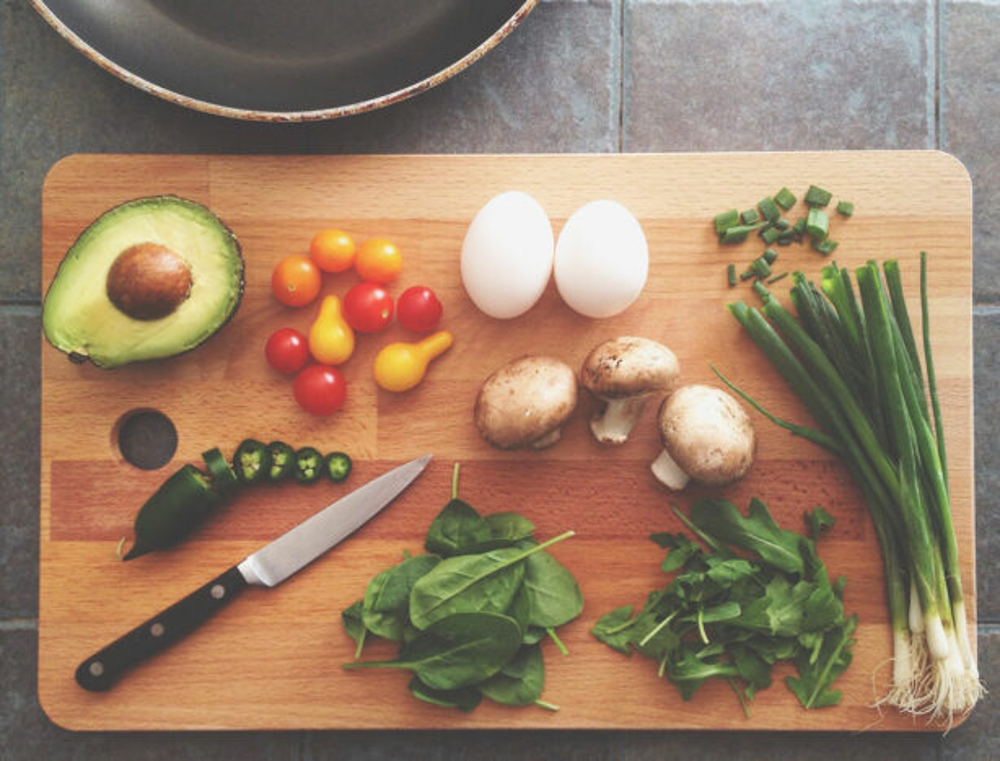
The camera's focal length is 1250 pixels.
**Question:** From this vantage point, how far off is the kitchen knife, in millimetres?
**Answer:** Roughly 584 mm

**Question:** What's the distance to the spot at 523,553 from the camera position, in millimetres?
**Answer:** Roughly 572 mm

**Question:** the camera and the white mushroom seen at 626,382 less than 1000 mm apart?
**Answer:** Yes

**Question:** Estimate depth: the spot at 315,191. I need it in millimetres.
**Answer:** Roughly 594 mm

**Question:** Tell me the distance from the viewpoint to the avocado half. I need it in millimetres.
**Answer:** Roughly 535 mm

